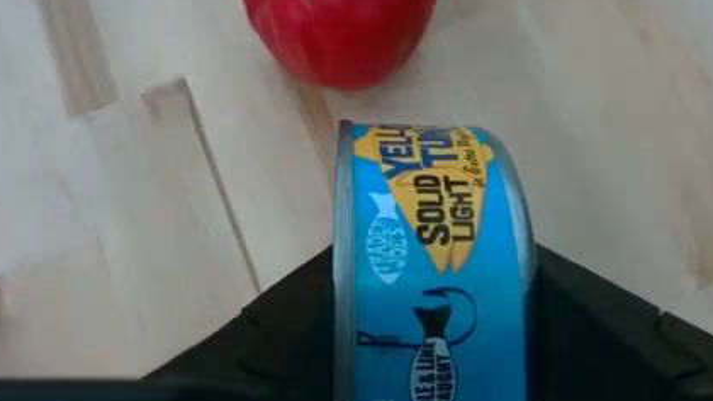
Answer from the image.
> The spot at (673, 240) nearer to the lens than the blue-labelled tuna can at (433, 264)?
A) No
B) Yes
A
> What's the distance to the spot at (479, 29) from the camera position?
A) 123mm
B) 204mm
B
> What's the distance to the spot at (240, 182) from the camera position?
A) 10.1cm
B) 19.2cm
B
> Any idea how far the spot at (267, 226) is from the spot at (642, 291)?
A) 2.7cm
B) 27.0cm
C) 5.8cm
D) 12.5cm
D
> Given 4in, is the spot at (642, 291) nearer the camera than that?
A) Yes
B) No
B
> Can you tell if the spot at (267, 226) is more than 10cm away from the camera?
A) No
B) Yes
B
